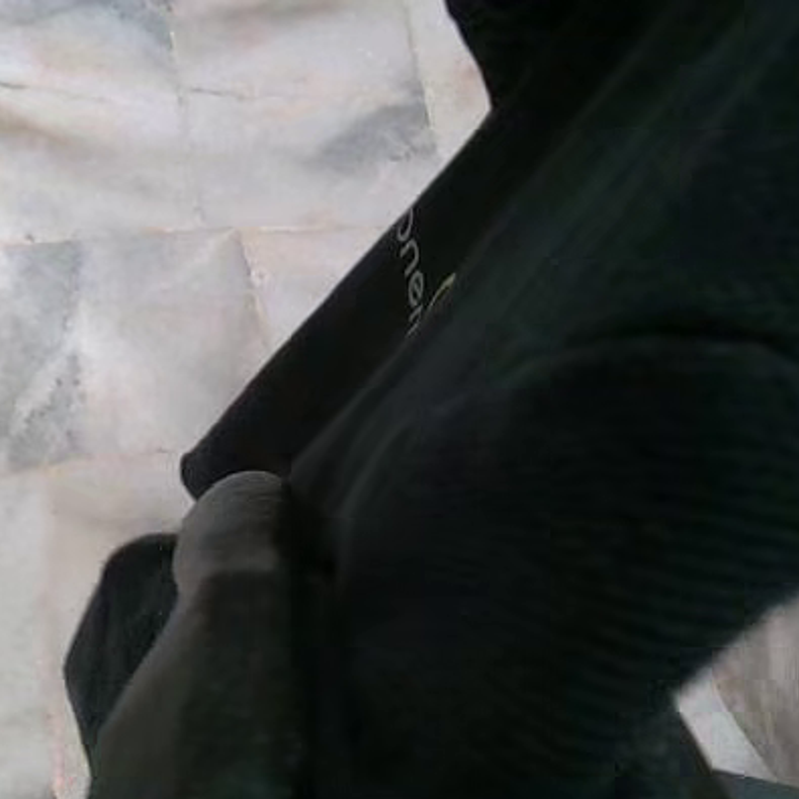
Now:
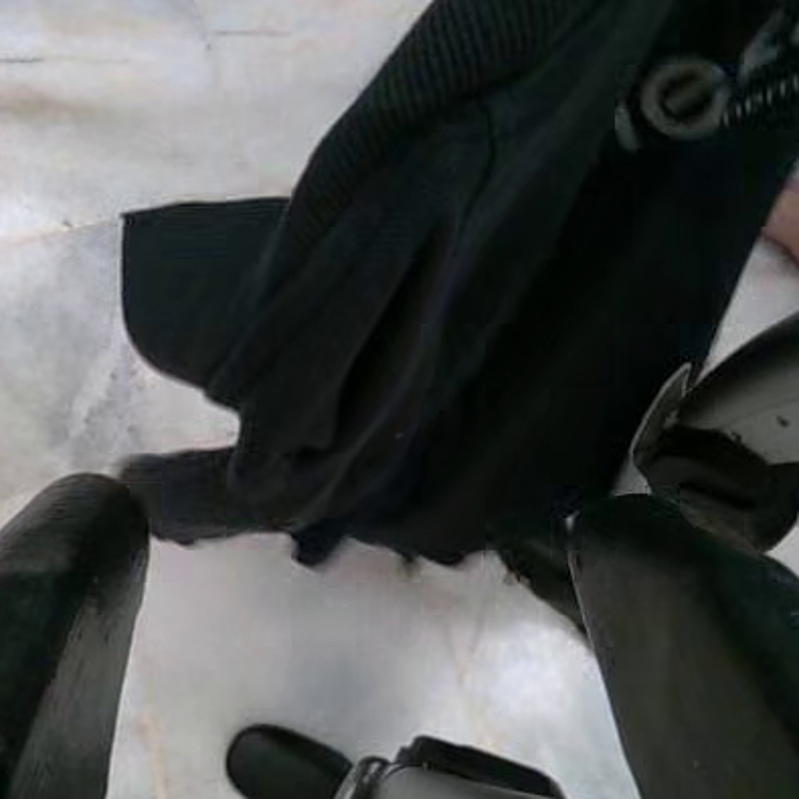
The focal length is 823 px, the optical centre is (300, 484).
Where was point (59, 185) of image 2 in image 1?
[27, 202]
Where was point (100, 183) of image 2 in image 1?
[65, 205]
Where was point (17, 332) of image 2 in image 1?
out of view
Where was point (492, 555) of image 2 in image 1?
hidden
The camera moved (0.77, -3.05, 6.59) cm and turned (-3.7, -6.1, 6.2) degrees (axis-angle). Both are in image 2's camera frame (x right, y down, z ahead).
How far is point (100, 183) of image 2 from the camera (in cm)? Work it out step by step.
Same point in image 1: (65, 205)
Lens distortion: small
With the camera's turn undone = (65, 205) rotated by (3.7, 6.1, -6.2) degrees = (122, 175)
Parallax in x = 122 - 100 = 22 px
Pixels from centre = 122 - 300 = -178 px
Depth = (focal length · move right - pixels from centre · move ahead) / parallax = (823 · 0.77 - (-178) · 6.59) / 22 = (633.71 - (-1173.02)) / 22 = 1806.73 / 22 = 82.1 cm
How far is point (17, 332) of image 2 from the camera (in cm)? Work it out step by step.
Same point in image 1: out of view, so can't triangulate
Depth by eye ≈ 77.7 cm
